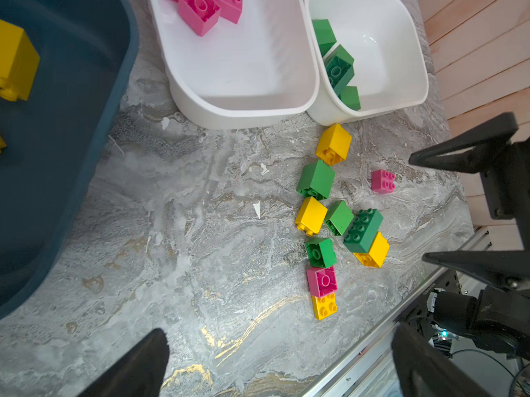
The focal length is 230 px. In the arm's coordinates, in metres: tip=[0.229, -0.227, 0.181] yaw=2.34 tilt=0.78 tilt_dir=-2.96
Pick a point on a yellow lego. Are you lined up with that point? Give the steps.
Yellow lego: pixel (335, 142)
Where the gripper would land if lowered straight down: (197, 284)
Gap right in the picture ≈ 0.165 m
Gap up in the picture ≈ 0.170 m
Picture right, in the arm's axes = (cos(yaw), sin(yaw)) = (cos(2.34), sin(2.34)) = (-0.696, 0.718)
Picture up, in the arm's axes = (-sin(yaw), cos(yaw)) = (-0.718, -0.696)
Move = gap right × picture right + gap up × picture up = 0.165 × (-0.696, 0.718) + 0.170 × (-0.718, -0.696) = (-0.237, 0.000) m
New position = tip + move = (0.229, -0.227) + (-0.237, 0.000) = (-0.008, -0.227) m
Length of the move = √((-0.237)² + 0.000²) = 0.237 m
Lined up (within 0.02 m)? 0.237 ≥ 0.02, so no
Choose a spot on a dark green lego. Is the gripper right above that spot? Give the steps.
Dark green lego: pixel (364, 227)
Where the gripper would land if lowered straight down: (197, 284)
Gap right in the picture ≈ 0.223 m
Gap up in the picture ≈ 0.062 m
Picture right, in the arm's axes = (cos(yaw), sin(yaw)) = (cos(2.34), sin(2.34)) = (-0.696, 0.718)
Picture up, in the arm's axes = (-sin(yaw), cos(yaw)) = (-0.718, -0.696)
Move = gap right × picture right + gap up × picture up = 0.223 × (-0.696, 0.718) + 0.062 × (-0.718, -0.696) = (-0.200, 0.117) m
New position = tip + move = (0.229, -0.227) + (-0.200, 0.117) = (0.029, -0.110) m
Length of the move = √((-0.200)² + 0.117²) = 0.232 m
Lined up (within 0.02 m)? 0.232 ≥ 0.02, so no
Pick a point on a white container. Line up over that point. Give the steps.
White container: pixel (243, 76)
Where the gripper would land if lowered straight down: (197, 284)
Gap right in the picture ≈ 0.040 m
Gap up in the picture ≈ 0.234 m
Picture right, in the arm's axes = (cos(yaw), sin(yaw)) = (cos(2.34), sin(2.34)) = (-0.696, 0.718)
Picture up, in the arm's axes = (-sin(yaw), cos(yaw)) = (-0.718, -0.696)
Move = gap right × picture right + gap up × picture up = 0.040 × (-0.696, 0.718) + 0.234 × (-0.718, -0.696) = (-0.196, -0.134) m
New position = tip + move = (0.229, -0.227) + (-0.196, -0.134) = (0.033, -0.361) m
Length of the move = √((-0.196)² + (-0.134)²) = 0.237 m
Already lined up (within 0.02 m)? 0.237 ≥ 0.02, so no
